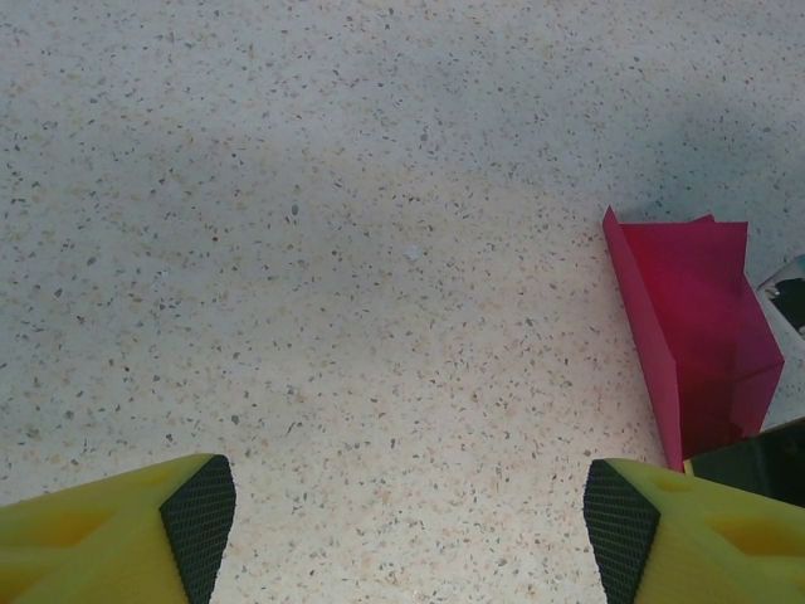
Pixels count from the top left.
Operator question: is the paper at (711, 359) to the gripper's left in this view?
no

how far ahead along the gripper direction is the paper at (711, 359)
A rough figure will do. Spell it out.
one hundred sixty-four millimetres

